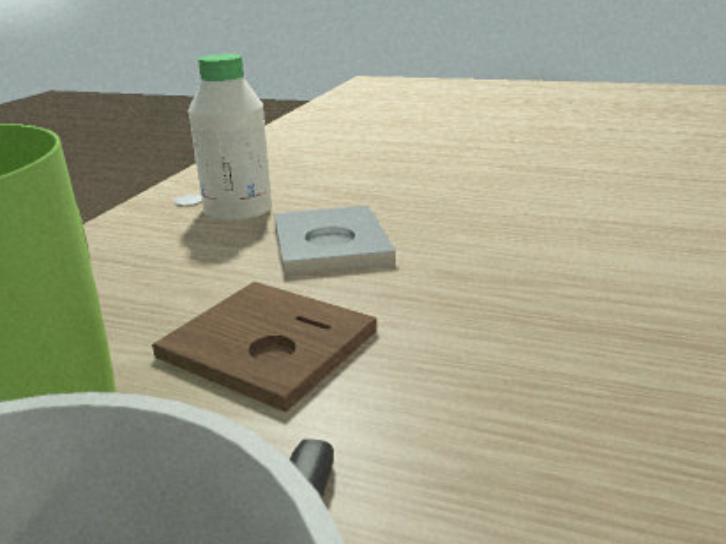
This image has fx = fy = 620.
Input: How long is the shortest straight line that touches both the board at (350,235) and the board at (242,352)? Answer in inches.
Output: 1.0
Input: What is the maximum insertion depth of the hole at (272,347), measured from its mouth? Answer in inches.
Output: 0.2
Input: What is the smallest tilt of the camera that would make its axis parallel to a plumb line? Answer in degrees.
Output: 64
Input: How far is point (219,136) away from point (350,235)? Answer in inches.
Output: 4.5
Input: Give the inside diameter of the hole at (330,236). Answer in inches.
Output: 1.3
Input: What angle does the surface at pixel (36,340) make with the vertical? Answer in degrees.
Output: 1
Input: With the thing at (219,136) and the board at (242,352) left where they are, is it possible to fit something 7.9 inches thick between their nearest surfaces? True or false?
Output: False
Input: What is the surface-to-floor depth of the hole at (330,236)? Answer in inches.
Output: 0.2
